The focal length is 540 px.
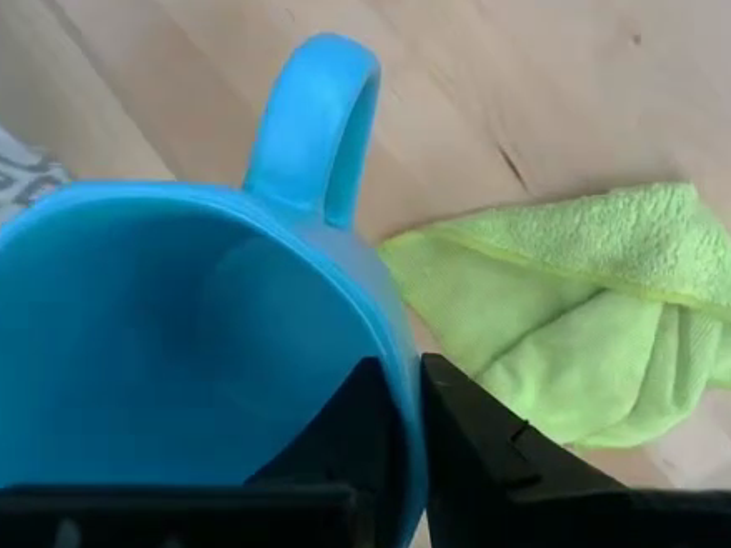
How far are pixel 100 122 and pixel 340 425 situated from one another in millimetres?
379

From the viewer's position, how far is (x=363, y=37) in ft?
1.046

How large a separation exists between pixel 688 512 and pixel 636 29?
12.30 inches

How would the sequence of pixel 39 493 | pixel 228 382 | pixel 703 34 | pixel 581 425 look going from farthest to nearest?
pixel 581 425
pixel 703 34
pixel 228 382
pixel 39 493

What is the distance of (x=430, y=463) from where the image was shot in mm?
83

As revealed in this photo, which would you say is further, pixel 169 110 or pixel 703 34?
pixel 169 110

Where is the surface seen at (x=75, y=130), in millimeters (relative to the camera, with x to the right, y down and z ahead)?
(-209, -103, 384)

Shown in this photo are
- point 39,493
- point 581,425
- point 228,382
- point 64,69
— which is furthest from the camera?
point 64,69

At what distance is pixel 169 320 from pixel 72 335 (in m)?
0.028

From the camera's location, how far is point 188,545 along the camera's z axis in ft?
0.112

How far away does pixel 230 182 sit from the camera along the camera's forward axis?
0.364 meters

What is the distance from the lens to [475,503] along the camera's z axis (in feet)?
0.208

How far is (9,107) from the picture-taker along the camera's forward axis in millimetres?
392

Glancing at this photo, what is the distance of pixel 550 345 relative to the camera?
12.74 inches

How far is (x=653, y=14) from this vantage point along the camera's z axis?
0.922 feet

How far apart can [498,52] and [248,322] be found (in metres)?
0.232

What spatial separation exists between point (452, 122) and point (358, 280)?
10.08 inches

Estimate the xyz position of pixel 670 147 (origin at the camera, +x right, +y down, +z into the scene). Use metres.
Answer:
(0.164, -0.068, 0.295)

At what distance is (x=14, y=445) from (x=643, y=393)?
308mm

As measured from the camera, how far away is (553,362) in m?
0.325

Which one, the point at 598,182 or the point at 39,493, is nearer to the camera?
the point at 39,493

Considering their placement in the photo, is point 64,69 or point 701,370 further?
point 64,69

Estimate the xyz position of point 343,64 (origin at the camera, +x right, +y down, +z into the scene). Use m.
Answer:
(-0.004, -0.037, 0.096)
